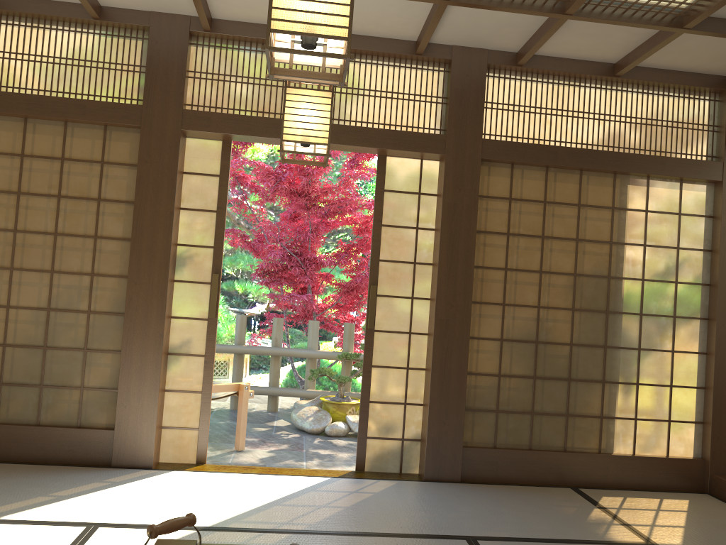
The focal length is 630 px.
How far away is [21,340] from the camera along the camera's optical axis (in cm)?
410

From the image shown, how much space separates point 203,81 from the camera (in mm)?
4281

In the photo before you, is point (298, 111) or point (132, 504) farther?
point (132, 504)

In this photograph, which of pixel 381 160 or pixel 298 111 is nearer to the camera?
pixel 298 111

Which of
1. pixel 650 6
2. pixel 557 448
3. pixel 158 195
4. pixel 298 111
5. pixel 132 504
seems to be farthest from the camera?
pixel 557 448

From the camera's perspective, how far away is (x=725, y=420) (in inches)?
176

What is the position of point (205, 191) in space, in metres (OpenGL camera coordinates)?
(-1.10, 0.56, -4.37)

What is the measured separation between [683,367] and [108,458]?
13.3 feet

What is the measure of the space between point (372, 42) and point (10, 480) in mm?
3551

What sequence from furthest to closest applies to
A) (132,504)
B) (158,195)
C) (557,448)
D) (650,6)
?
(557,448), (158,195), (650,6), (132,504)

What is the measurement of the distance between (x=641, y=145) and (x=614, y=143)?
0.21 m

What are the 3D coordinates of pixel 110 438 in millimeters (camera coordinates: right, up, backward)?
(-1646, -1083, -4094)

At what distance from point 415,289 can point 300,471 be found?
148 cm

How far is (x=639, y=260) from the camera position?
4.55 m

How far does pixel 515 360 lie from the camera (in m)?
4.43

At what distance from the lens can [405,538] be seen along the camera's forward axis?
125 inches

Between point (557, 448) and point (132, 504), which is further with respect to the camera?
point (557, 448)

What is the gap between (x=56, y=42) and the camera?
419 centimetres

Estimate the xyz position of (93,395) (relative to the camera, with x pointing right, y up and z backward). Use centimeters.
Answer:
(-177, -81, -414)

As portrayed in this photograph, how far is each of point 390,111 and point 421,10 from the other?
734mm

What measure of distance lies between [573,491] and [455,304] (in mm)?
1475

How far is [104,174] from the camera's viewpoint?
419cm

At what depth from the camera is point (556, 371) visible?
175 inches
